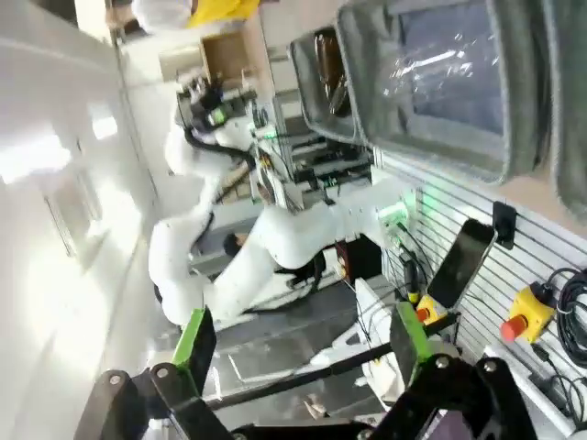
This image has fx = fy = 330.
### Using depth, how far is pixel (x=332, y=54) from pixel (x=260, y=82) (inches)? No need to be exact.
approximately 70 inches

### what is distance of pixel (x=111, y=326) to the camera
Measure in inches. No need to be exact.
approximately 101 inches

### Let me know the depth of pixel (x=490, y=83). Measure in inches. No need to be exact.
approximately 12 inches

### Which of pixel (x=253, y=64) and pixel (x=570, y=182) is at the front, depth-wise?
pixel (x=570, y=182)

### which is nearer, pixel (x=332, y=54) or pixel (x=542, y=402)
pixel (x=542, y=402)

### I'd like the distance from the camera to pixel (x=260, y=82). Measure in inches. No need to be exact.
approximately 89 inches

